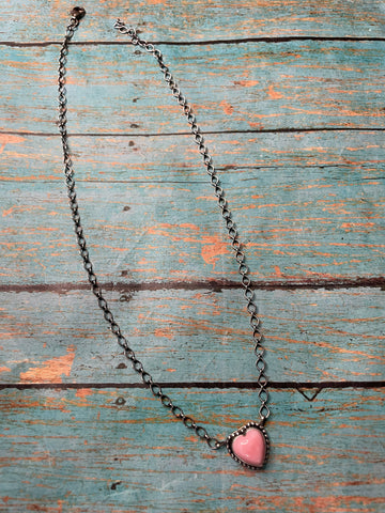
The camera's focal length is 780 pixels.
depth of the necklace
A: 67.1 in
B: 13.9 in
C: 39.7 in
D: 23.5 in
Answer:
B
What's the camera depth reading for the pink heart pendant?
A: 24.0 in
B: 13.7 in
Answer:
B
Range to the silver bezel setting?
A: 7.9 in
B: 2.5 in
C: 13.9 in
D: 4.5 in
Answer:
C
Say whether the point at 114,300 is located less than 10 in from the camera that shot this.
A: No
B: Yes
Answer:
A
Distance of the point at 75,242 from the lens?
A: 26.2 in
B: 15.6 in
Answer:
B
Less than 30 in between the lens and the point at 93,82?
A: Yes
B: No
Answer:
A
